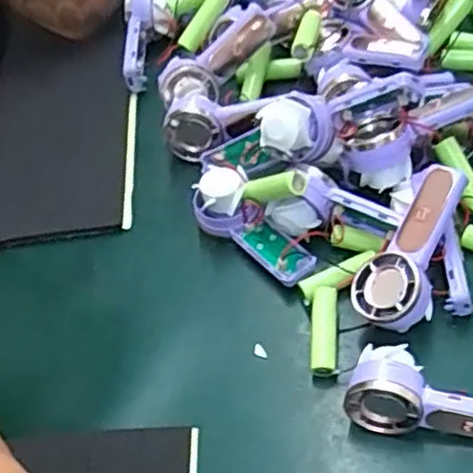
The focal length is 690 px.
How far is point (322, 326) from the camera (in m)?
0.380
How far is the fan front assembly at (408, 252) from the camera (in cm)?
38.3
